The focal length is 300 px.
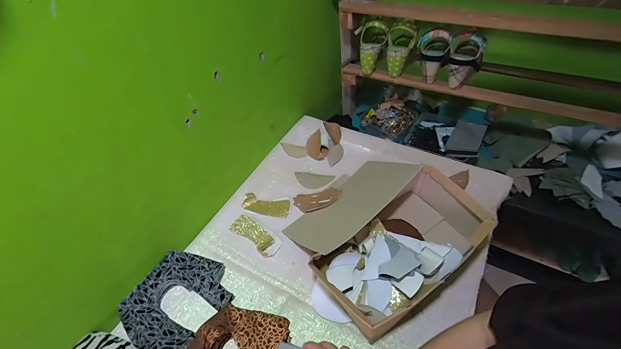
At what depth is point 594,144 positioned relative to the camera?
954 mm

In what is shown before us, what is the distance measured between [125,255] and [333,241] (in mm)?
429

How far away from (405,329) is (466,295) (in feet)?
0.464

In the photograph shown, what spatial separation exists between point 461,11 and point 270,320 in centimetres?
84.0

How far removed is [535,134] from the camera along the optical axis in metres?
0.975

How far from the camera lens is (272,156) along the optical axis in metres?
0.888

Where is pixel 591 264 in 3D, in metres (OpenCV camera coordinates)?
(0.983, 0.317, 1.046)

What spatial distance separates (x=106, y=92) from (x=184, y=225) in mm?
364

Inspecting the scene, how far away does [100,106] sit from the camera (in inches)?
17.76

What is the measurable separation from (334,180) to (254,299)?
0.356 m

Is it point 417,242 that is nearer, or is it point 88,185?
point 88,185

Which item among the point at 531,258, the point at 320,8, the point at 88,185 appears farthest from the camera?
the point at 531,258

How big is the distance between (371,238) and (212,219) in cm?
40.4

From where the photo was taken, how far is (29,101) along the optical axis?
0.382 meters

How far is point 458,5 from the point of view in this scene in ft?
2.756

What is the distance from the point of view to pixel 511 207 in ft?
2.861

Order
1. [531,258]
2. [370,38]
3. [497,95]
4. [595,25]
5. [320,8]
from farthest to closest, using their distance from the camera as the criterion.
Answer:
1. [531,258]
2. [370,38]
3. [320,8]
4. [497,95]
5. [595,25]

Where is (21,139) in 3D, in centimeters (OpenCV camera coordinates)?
(-38.0, -4.6, 39.2)

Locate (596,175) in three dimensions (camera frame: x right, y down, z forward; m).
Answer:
(0.859, 0.004, 0.896)

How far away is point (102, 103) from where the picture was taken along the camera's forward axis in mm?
452

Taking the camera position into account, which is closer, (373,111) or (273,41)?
(273,41)

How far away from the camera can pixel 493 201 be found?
28.79 inches

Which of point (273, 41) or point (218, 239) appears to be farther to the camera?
point (273, 41)
